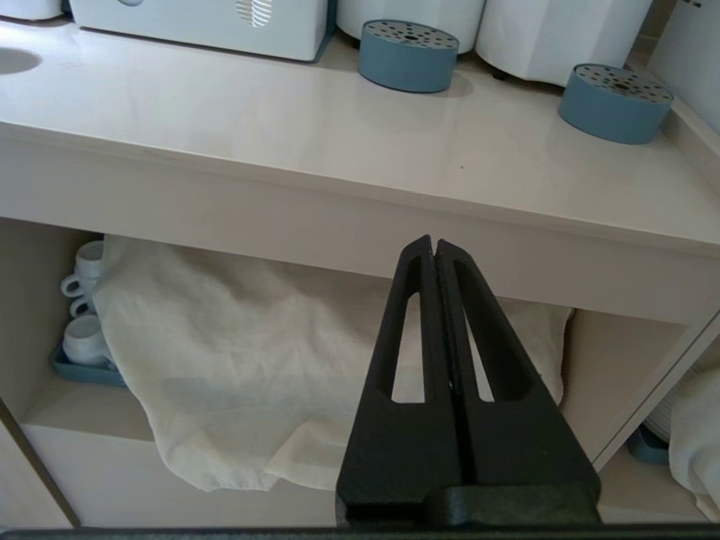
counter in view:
Yes
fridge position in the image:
Not in this picture
